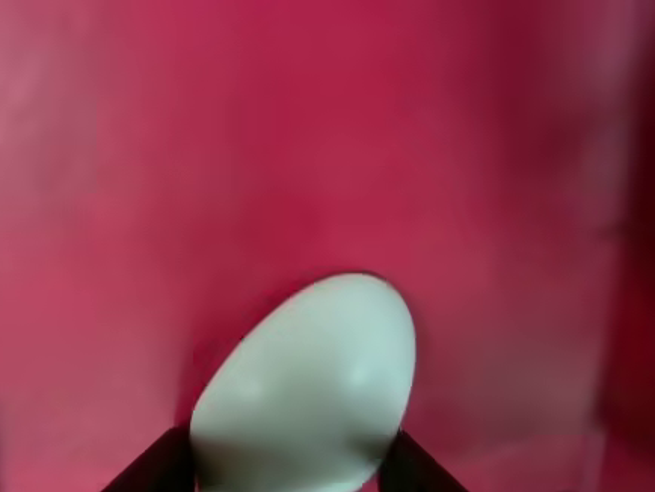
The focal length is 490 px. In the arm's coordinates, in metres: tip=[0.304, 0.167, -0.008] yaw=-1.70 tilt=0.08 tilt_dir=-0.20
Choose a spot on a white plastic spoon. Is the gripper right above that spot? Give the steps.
White plastic spoon: at (301, 405)
Spot straight below the gripper: (284, 449)
Gap right in the picture ~ 0.002 m
Gap up in the picture ~ 0.014 m
Picture right, in the arm's axes = (cos(yaw), sin(yaw)) = (cos(-1.70), sin(-1.70)) = (-0.129, -0.992)
Picture up, in the arm's axes = (-sin(yaw), cos(yaw)) = (0.992, -0.129)
Move = gap right * picture right + gap up * picture up = 0.002 * (-0.129, -0.992) + 0.014 * (0.992, -0.129) = (0.014, -0.004) m
New position = tip + move = (0.304, 0.167) + (0.014, -0.004) = (0.318, 0.163) m
Distance to move = sqrt(0.014**2 + (-0.004)**2) = 0.015 m
Lined up (within 0.02 m)? 0.015 < 0.02, so yes
